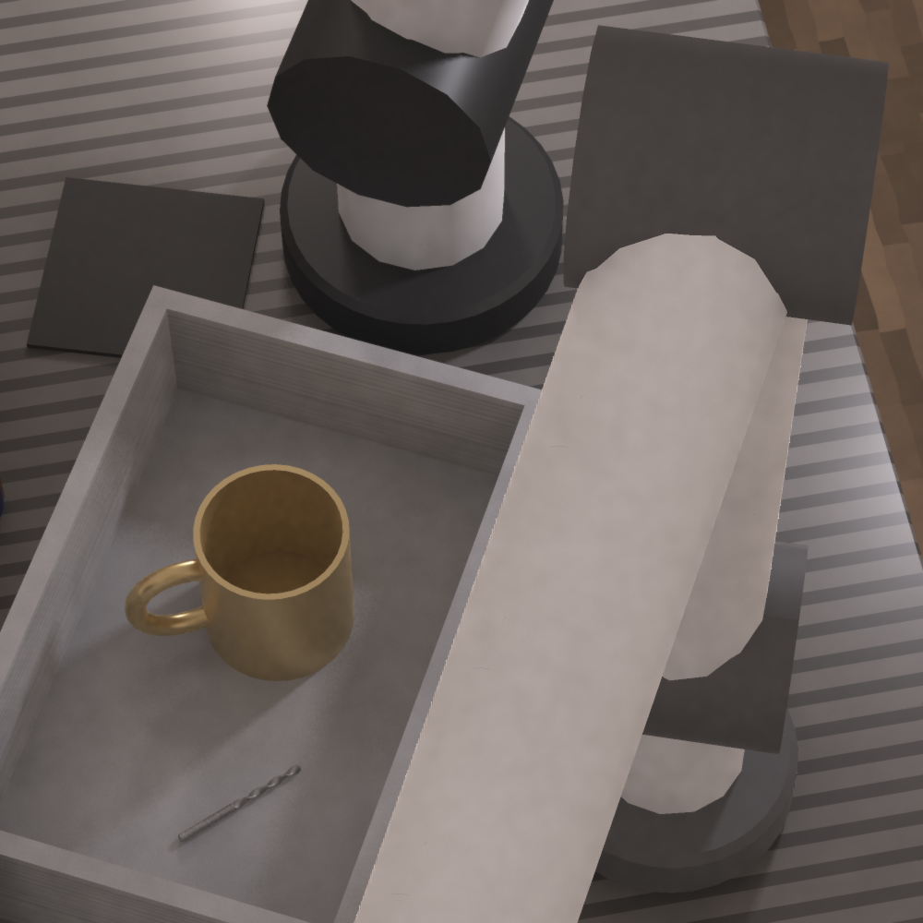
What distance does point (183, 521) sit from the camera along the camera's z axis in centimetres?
170.9

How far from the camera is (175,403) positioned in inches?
68.65

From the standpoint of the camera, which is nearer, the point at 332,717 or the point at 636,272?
the point at 636,272

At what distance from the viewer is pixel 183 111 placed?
184.0cm

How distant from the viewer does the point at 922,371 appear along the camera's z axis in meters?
2.576

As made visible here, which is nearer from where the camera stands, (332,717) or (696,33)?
(332,717)

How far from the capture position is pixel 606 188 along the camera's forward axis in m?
1.152

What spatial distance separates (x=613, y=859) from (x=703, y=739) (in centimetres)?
10.9

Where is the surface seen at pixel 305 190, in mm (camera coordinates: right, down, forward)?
(-78, -136, 1771)

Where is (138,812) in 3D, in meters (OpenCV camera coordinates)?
(-0.148, 0.162, 1.629)

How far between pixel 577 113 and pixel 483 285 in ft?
0.475

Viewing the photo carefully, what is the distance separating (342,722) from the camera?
1.652m

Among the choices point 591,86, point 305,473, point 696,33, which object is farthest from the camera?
point 696,33

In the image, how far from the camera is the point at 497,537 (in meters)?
1.160

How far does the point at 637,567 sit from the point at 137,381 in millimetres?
574

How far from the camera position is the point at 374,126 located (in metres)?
1.622

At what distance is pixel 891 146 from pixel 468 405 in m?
1.078
